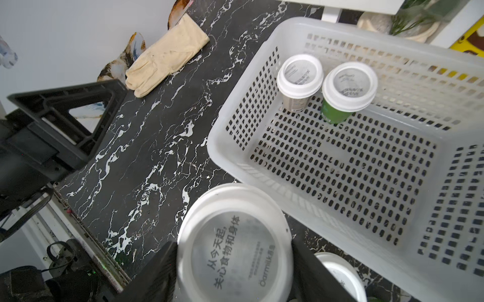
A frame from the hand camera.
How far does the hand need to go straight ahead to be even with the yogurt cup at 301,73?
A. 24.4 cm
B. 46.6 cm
A
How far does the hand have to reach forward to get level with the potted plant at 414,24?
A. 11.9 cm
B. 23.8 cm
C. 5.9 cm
B
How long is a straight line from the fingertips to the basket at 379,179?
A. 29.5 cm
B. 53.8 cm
A
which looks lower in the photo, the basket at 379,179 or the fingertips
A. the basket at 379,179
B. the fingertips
B
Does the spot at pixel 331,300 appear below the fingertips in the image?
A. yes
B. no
A
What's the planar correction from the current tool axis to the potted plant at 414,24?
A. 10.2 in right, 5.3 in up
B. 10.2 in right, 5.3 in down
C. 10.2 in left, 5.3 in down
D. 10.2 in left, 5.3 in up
A
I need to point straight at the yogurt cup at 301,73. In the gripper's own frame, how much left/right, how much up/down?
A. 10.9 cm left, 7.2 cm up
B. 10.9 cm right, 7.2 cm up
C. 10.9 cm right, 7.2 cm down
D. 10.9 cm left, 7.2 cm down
B
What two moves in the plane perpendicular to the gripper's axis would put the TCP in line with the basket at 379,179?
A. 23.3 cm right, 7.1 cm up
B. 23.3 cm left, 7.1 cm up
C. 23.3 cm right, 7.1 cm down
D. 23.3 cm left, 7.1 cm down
C
